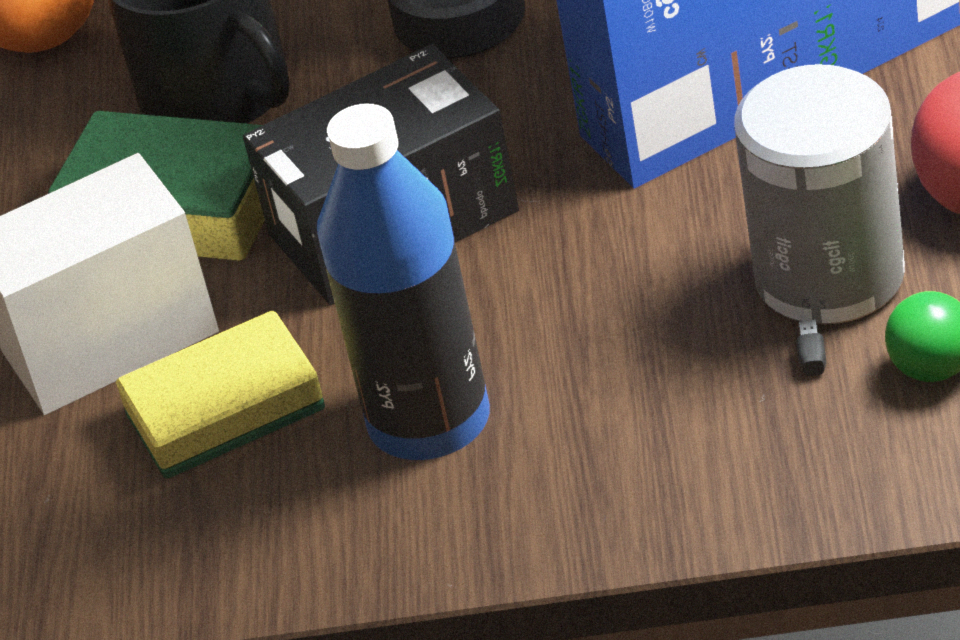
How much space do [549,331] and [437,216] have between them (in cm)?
15.0

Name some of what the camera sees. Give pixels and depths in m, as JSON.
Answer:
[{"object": "ball", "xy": [925, 336], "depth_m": 1.534}, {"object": "can", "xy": [820, 193], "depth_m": 1.538}]

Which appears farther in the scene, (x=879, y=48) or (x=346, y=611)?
(x=879, y=48)

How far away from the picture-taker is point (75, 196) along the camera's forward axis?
1632mm

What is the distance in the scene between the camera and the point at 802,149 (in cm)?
153.1

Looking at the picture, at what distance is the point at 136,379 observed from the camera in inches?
63.51

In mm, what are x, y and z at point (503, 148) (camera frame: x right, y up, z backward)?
(12, 87, -1667)

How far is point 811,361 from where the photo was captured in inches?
61.79

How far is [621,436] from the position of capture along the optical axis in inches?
61.75

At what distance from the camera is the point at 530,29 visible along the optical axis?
1.807m

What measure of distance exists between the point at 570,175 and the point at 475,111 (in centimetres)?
8.4

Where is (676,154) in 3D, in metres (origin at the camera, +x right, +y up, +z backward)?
(0.102, 0.086, -1.698)

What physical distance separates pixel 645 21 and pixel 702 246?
0.118m

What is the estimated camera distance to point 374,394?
1556 millimetres

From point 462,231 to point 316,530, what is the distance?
207 mm

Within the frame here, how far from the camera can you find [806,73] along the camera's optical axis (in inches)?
61.83

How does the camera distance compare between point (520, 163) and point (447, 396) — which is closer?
point (447, 396)

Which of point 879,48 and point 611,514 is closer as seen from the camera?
point 611,514
